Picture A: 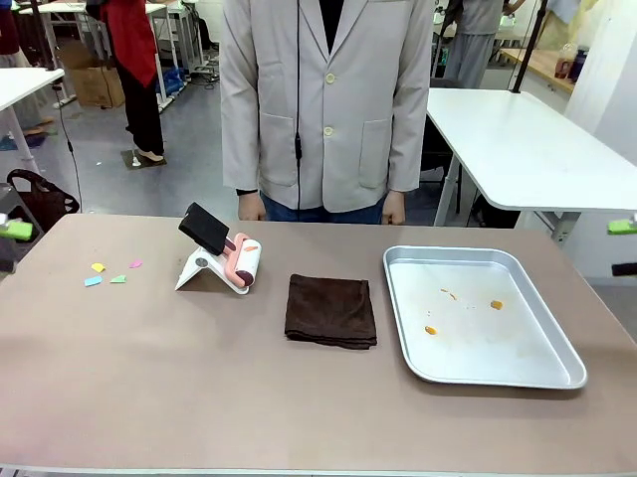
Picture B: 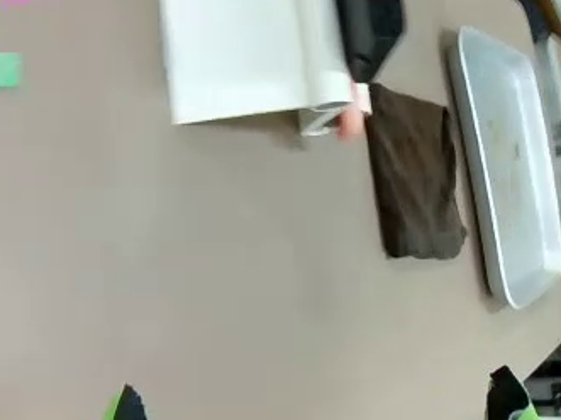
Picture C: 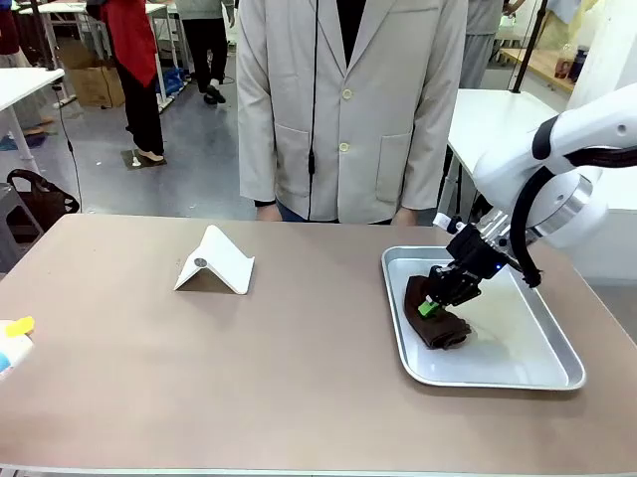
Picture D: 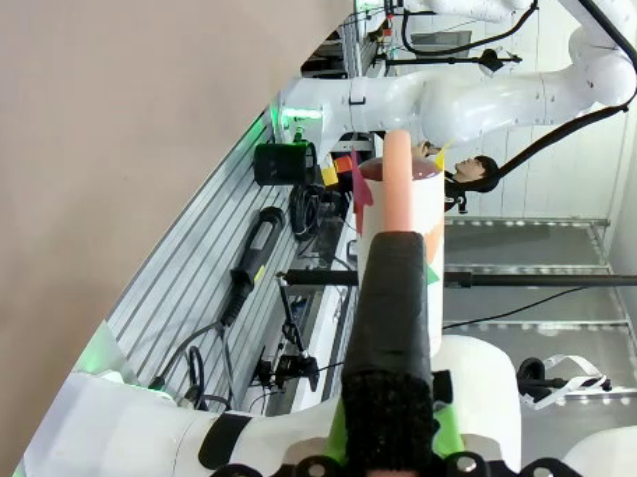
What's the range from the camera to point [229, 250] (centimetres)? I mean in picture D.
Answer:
80.2
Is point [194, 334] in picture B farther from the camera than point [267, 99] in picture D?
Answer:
No.
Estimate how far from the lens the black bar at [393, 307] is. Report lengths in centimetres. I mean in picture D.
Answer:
11.8
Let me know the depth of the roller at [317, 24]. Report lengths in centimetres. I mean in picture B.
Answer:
37.0
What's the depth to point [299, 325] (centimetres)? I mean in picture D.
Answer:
108.3
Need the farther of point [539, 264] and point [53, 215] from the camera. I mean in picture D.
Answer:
point [539, 264]
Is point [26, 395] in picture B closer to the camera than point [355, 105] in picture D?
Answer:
Yes.
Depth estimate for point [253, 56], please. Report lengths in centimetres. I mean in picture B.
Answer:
38.3
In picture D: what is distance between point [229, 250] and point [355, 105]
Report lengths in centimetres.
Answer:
40.4
